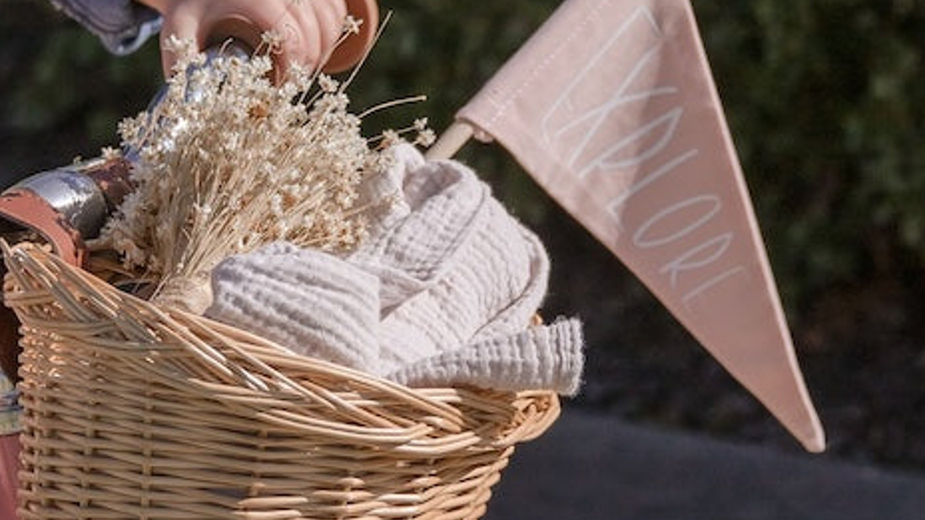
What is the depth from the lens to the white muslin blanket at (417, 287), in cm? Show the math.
Edge pixels: (213, 270), (581, 374)
True size across the view: about 25.0 cm
Size in the image = sqrt((581 - 213)^2 + (374 - 270)^2) = 382 px
Focal length: about 2990 px
Depth = focal length * true size / size in the image = 2990 * 25.0 / 382 = 195.7 cm
